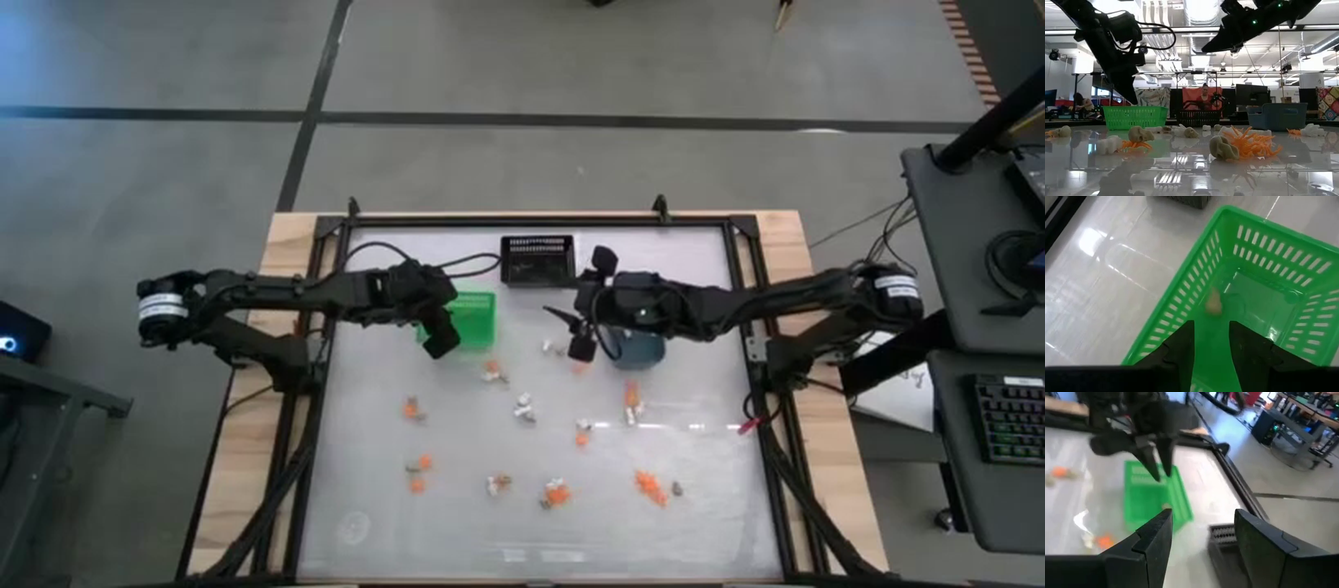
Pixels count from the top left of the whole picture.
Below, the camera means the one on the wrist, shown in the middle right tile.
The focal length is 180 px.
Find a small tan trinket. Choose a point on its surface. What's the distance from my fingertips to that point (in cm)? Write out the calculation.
Where the fingertips would meet: pixel (1212, 328), depth ~ 11.0 cm
Small tan trinket: pixel (1213, 304), depth ~ 17.2 cm
Forward = object depth - fingertip depth = 17.2 - 11.0 = 6.2 cm
Right of the fingertips ~ 0.7 cm
Down from the fingertips ~ -1.2 cm
Straight-line distance = sqrt(forward**2 + right**2 + down**2) = sqrt(6.2**2 + 0.7**2 + (-1.2)**2) = 6.4 cm
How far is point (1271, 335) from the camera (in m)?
0.164
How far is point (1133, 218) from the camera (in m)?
0.216
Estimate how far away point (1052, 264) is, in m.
0.219
